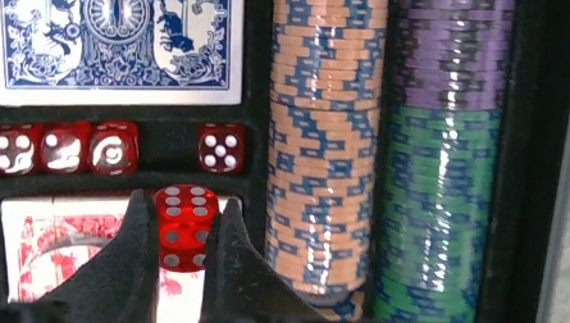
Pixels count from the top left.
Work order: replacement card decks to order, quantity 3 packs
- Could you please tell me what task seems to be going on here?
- The gripper seems to be picking up or putting back a red die.
- Range to the red deck near (64, 241)? Answer in inches. Round it. Reply in plain English.
- Roughly 8 in from the viewpoint.
- In this picture, how far from the camera is the spot at pixel (369, 12)? Answer in inches. Round it. Reply in plain English.
- 7 in.
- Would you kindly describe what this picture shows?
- A dark gripper holds a red die above a black tray containing two decks of cards, more red dice and wrapped stacks of orange, purple and green poker chips.
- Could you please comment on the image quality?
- Slightly soft and grainy, with some glare
- Give me the difference in range between the blue deck near (112, 8) and the spot at pixel (127, 280), the first being farther. Answer in inches. Round it. Reply in plain English.
- By about 4 in.
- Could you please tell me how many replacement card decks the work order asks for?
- 3 packs
